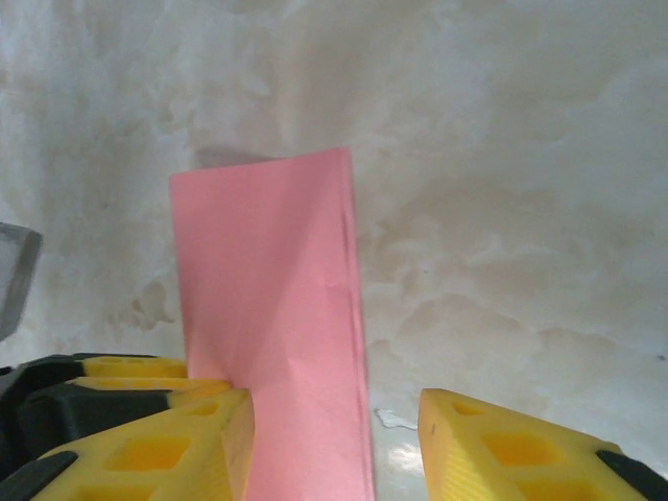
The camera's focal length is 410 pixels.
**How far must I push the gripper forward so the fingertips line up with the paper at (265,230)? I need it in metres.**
0.097 metres

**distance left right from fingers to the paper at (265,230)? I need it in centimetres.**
left by 3.0 centimetres

